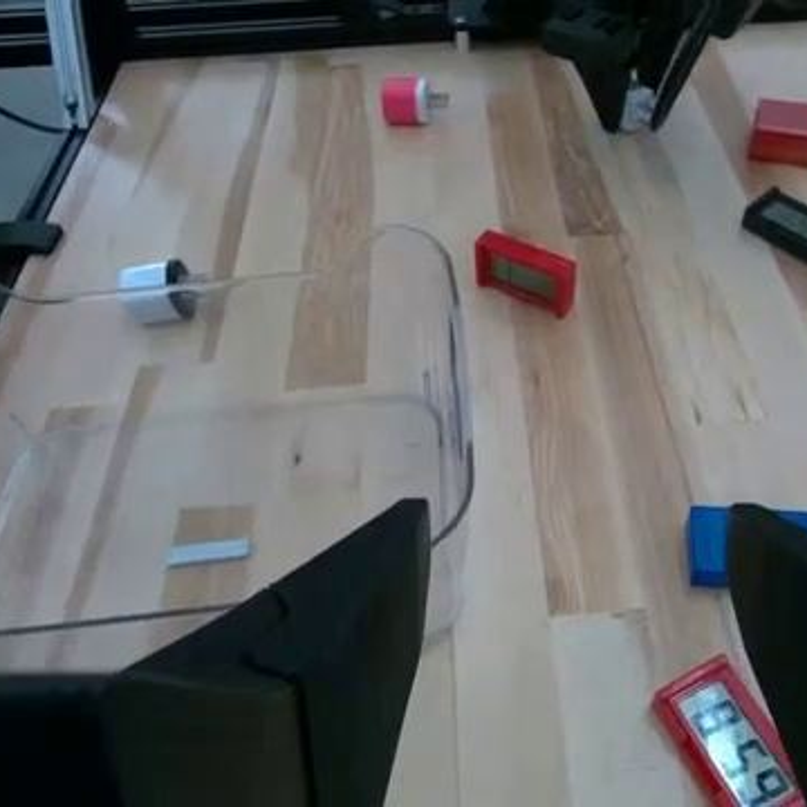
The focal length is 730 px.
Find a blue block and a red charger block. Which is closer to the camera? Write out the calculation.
Blue block: at (707, 518), depth ≈ 34.2 cm
Red charger block: at (792, 126), depth ≈ 52.5 cm
Compare the depths: 34.2 < 52.5
Closer to the camera: blue block
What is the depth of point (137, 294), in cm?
43.8
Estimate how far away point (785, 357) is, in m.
0.424
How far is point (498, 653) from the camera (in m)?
0.319
